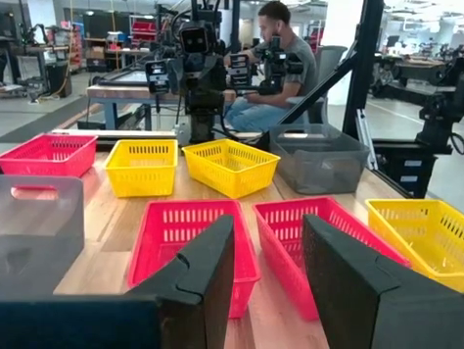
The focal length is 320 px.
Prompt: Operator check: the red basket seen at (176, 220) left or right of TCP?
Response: Left

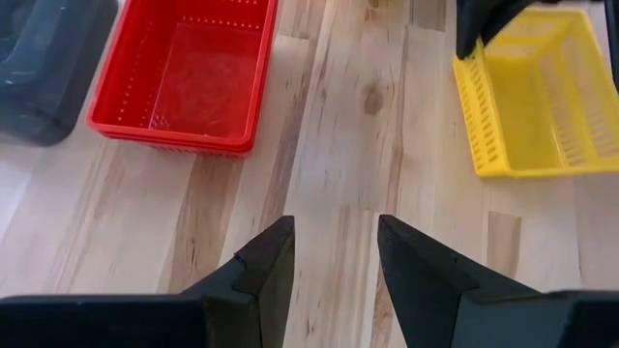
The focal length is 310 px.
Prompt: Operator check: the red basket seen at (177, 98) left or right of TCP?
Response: Left

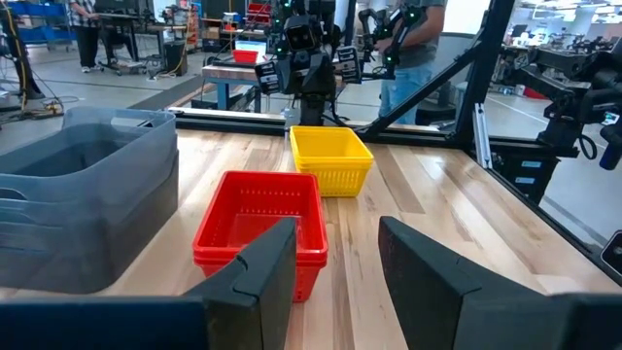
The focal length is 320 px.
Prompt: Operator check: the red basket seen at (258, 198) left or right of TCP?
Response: Left

